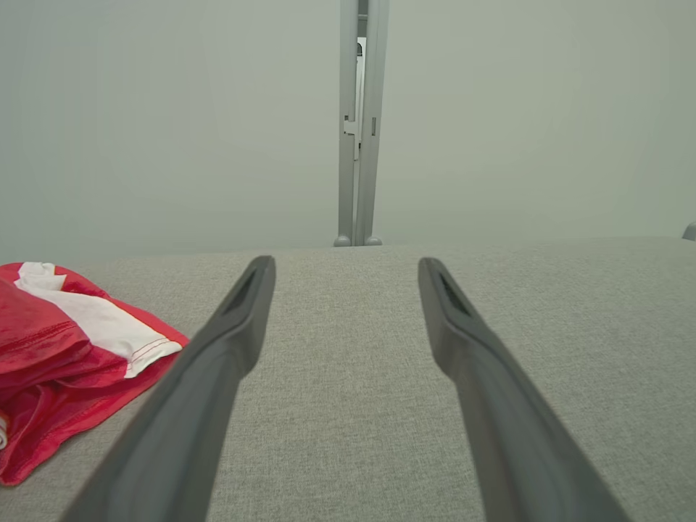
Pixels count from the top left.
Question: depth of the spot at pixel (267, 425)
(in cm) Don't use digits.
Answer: twenty-three centimetres

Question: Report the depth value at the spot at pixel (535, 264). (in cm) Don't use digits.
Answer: forty-five centimetres

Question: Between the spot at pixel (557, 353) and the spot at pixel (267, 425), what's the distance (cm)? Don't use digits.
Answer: twenty-four centimetres

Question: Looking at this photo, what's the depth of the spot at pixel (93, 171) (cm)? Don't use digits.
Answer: sixty-six centimetres

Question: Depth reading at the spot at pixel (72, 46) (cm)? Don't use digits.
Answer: fifty-six centimetres

